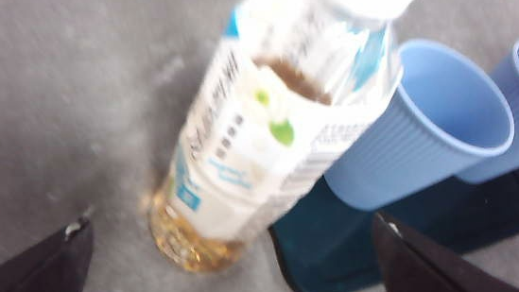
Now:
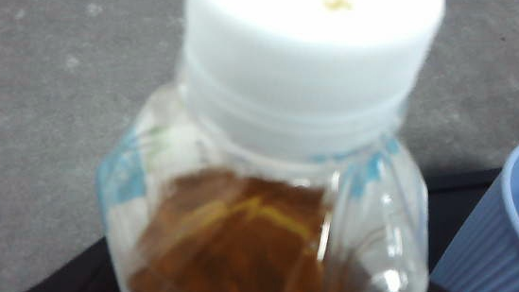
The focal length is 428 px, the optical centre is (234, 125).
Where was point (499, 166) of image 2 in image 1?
hidden
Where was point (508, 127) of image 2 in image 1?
hidden
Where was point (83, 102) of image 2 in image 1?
[21, 8]
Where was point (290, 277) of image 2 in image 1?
moved
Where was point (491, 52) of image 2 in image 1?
out of view
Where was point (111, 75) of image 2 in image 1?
out of view
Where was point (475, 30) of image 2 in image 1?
out of view
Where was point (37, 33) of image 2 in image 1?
out of view
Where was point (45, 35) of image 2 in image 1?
out of view
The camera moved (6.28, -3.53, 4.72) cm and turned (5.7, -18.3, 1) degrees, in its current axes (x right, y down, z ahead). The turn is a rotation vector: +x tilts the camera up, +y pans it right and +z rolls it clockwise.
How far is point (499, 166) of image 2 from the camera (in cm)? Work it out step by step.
Same point in image 1: hidden, so can't triangulate
Estimated depth ≈ 30.6 cm
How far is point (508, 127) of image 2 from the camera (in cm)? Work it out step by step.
Same point in image 1: hidden, so can't triangulate
Estimated depth ≈ 33.0 cm
